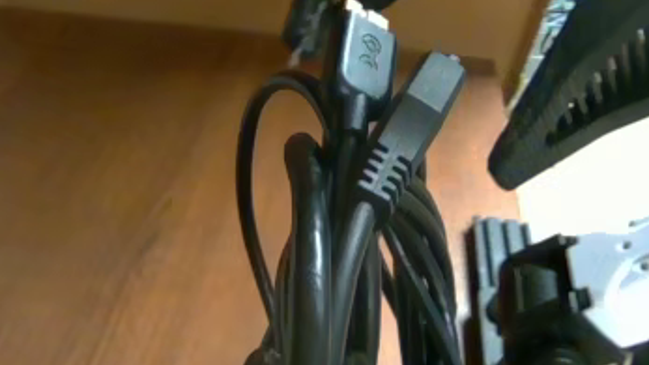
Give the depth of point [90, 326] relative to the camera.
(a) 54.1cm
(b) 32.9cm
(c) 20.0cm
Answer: (a) 54.1cm
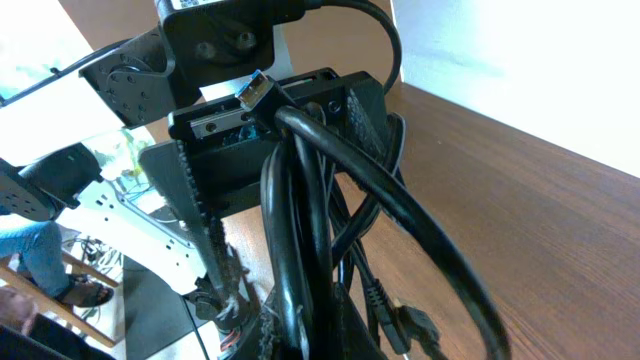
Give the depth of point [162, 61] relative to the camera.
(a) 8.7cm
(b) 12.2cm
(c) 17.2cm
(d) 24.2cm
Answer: (d) 24.2cm
